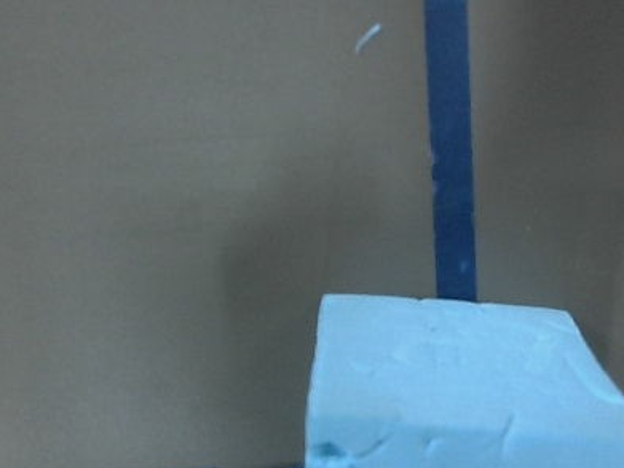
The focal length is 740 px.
Q: Depth to the point at (152, 304), please. Give it in m.
A: 0.195
Q: Quick one: depth of the point at (217, 433), in m?
A: 0.204
Q: the camera and the point at (209, 79) less than 0.07 m apart? Write 1 for yes and 0 for no.
A: 0
Q: distance from camera to the point at (273, 307), in m?
A: 0.192
Q: how far away is the point at (468, 61) from the camera in this shot
Give it in m.
A: 0.171
